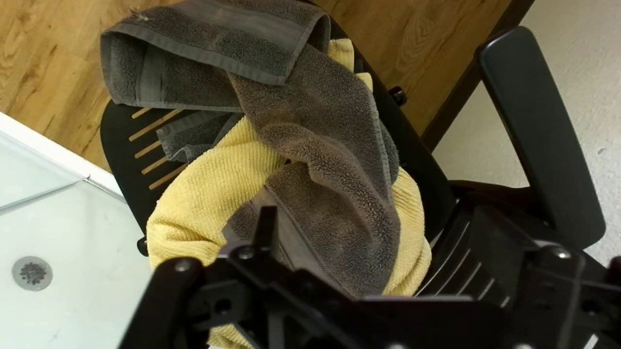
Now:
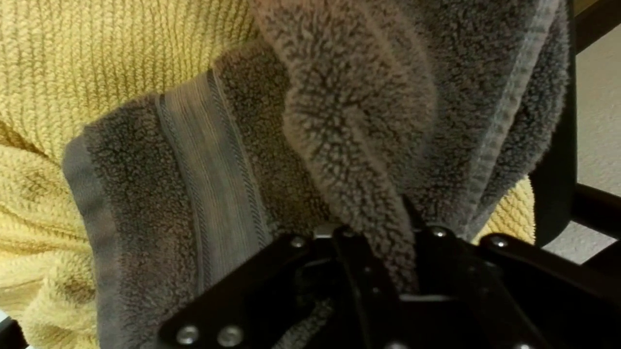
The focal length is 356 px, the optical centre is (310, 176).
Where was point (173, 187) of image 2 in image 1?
hidden
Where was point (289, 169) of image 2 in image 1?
[307, 209]
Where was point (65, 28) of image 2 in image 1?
[209, 185]
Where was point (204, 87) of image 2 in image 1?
[264, 191]
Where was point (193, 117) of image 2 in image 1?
[265, 202]
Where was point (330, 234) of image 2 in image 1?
on the gripper
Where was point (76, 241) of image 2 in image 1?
hidden
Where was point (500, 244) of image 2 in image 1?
on the gripper
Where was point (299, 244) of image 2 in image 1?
on the gripper
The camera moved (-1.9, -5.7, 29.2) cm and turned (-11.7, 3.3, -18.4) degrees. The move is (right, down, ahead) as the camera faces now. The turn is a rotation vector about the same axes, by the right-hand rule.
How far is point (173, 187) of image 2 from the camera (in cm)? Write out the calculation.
Same point in image 1: hidden, so can't triangulate
Depth by eye ≈ 19.2 cm
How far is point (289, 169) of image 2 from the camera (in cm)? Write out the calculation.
Same point in image 1: (307, 209)
Lens distortion: small
Without the rotation = (307, 209) rotated by (11.7, -3.3, 18.4) degrees = (288, 131)
Disparity in y = 131 - 169 = -38 px
Pixels from centre = 131 - 176 = -45 px
Depth = (focal length × move down - pixels from centre × move ahead) / disparity = (356 × (-5.7) - (-45) × 29.2) / (-38) = (-2029.2 - (-1314)) / (-38) = -715.2 / (-38) = 18.8 cm
